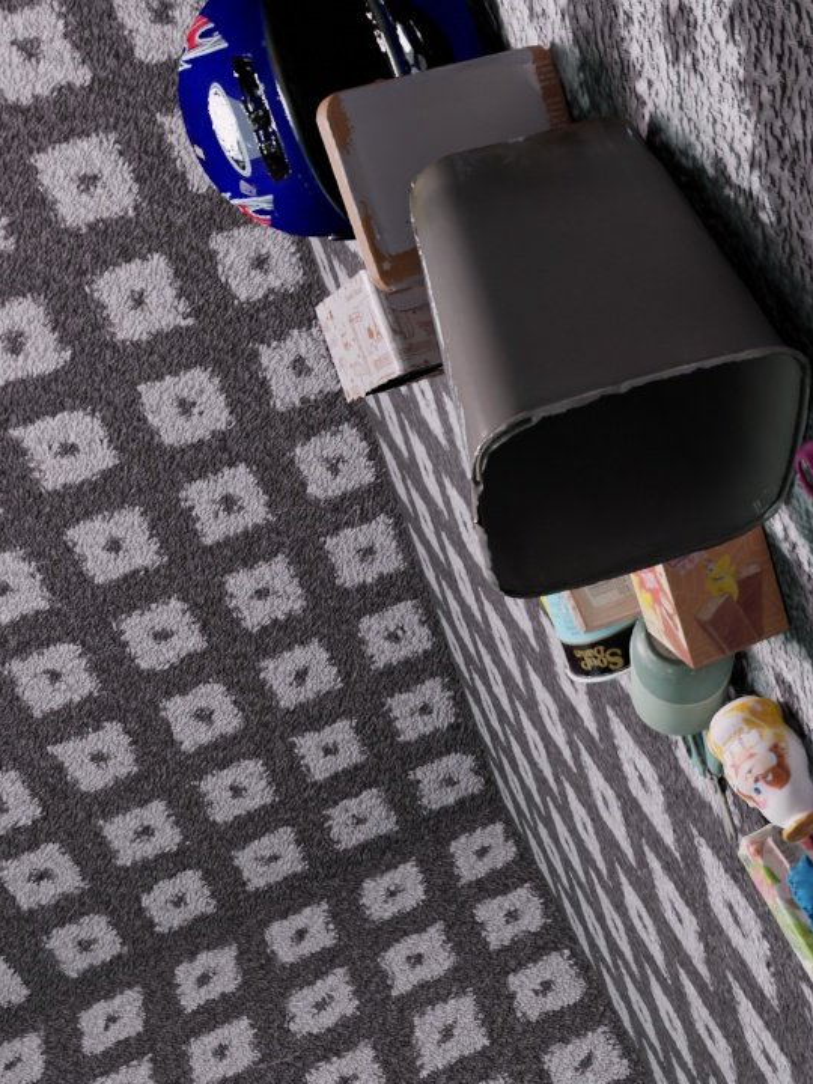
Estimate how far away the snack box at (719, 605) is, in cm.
97.3
